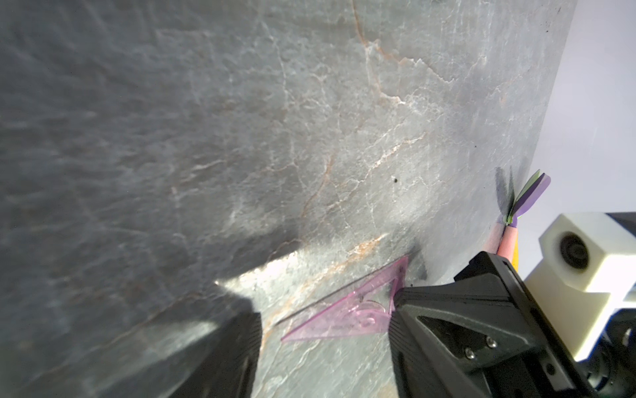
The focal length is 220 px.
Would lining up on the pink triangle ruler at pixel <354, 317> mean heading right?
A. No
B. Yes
B
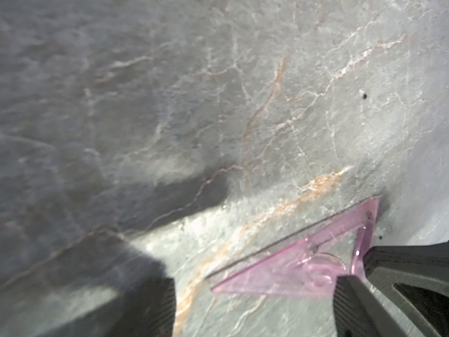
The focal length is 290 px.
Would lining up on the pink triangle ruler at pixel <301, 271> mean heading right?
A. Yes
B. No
A
